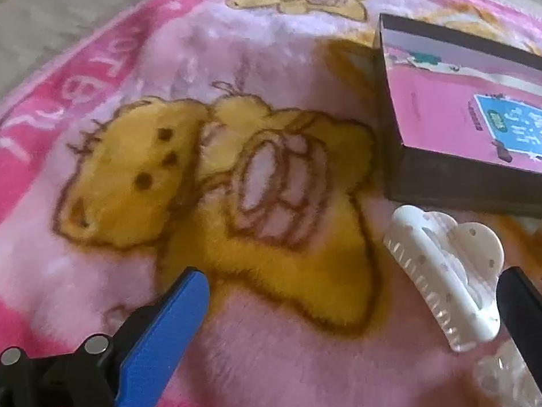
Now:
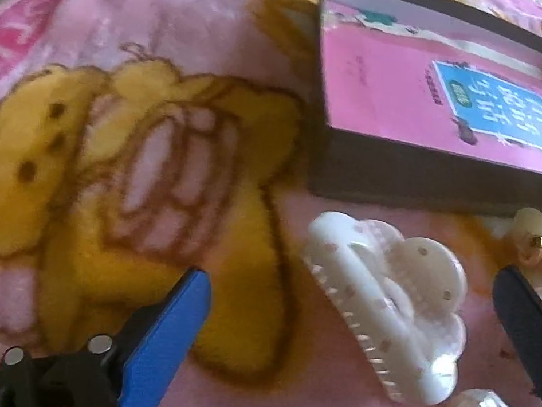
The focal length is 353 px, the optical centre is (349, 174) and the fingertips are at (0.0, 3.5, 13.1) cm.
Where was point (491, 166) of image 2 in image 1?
[523, 175]
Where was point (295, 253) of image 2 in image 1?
[378, 239]
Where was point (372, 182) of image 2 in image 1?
[432, 187]
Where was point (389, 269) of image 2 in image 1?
[448, 246]
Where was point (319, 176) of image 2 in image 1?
[394, 183]
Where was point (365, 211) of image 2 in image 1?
[429, 208]
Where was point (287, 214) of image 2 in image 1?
[370, 212]
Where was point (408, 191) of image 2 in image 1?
[459, 195]
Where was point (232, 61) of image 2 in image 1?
[311, 98]
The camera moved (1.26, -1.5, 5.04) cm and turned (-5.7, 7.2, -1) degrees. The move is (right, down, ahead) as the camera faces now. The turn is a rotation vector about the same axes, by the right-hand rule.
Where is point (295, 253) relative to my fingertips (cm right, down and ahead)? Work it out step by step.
Same point in image 1: (378, 239)
Lens distortion: small
Without the rotation = (378, 239) rotated by (5.7, -7.2, 1) degrees = (333, 203)
Parallax in y = 203 - 253 = -50 px
Pixels from centre = 203 - 174 = 29 px
Depth = (focal length · move down - pixels from centre · move ahead) / parallax = (353 · (-1.5) - 29 · 5.04) / (-50) = (-529.5 - 146.16) / (-50) = -675.66 / (-50) = 13.5 cm
Right of the camera = (x - centre x) · depth / focal length = (295 - 349) · 13.5 / 353 = -2.1 cm
Down from the camera = (y - centre y) · depth / focal length = (253 - 174) · 13.5 / 353 = 3.0 cm
Offset = (right, down, depth) - fingertips = (-2.1, 3.0, 13.5) - (0.0, 3.5, 13.1) = (-2.1, -0.5, 0.4) cm
If I closed now, would that point be between the fingertips? maybe
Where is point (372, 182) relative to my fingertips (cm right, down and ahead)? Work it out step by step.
Same point in image 1: (432, 187)
Lens distortion: small
Without the rotation = (432, 187) rotated by (5.7, -7.2, 1) degrees = (386, 153)
Parallax in y = 153 - 182 = -29 px
Pixels from centre = 153 - 174 = -21 px
Depth = (focal length · move down - pixels from centre · move ahead) / parallax = (353 · (-1.5) - (-21) · 5.04) / (-29) = (-529.5 - (-105.84)) / (-29) = -423.66 / (-29) = 14.6 cm
Right of the camera = (x - centre x) · depth / focal length = (372 - 349) · 14.6 / 353 = 1.0 cm
Down from the camera = (y - centre y) · depth / focal length = (182 - 174) · 14.6 / 353 = 0.3 cm
Offset = (right, down, depth) - fingertips = (1.0, 0.3, 14.6) - (0.0, 3.5, 13.1) = (1.0, -3.2, 1.5) cm
If I closed now, would that point be between the fingertips? no
